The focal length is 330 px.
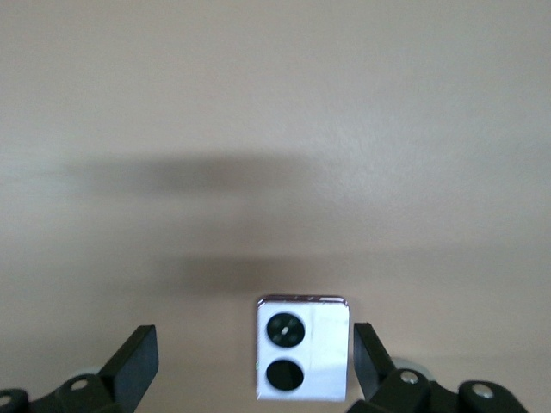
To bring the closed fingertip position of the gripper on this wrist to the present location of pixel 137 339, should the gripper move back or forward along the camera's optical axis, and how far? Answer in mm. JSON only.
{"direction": "back", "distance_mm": 31}

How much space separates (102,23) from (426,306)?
34.1 centimetres

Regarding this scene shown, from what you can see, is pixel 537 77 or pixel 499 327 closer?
pixel 537 77

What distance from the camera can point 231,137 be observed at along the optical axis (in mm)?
261

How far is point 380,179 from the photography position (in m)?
0.26

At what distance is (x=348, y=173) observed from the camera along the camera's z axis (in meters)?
0.26

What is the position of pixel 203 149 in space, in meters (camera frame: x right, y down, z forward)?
(-0.058, -0.046, 0.263)

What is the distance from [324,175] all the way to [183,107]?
0.401ft

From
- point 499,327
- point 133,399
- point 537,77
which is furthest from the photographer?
point 499,327

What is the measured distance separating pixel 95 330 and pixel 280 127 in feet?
0.76

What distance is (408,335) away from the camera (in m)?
0.28

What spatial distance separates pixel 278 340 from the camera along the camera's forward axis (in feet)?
0.88

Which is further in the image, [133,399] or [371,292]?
[371,292]

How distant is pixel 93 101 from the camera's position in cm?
26.0

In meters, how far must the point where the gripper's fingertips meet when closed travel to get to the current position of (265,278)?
0.11

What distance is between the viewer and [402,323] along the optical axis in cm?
27.7

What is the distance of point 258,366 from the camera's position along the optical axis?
0.27 metres

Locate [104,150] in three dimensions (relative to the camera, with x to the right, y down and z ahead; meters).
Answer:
(-0.138, -0.046, 0.265)

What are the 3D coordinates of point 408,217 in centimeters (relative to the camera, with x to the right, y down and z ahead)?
(10.4, 0.8, 26.5)

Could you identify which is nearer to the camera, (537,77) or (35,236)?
(537,77)

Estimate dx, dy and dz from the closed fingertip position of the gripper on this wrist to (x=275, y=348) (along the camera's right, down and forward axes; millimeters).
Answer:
(9, 55, 107)

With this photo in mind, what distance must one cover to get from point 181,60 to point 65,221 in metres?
0.16

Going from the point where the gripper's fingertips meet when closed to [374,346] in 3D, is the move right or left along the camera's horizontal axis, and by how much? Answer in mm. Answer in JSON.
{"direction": "right", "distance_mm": 48}

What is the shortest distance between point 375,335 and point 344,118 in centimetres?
17.3

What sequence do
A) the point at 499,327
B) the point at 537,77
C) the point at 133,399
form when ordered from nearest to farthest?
the point at 133,399
the point at 537,77
the point at 499,327

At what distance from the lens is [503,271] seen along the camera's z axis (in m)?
0.27

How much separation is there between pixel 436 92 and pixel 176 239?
23.4 centimetres
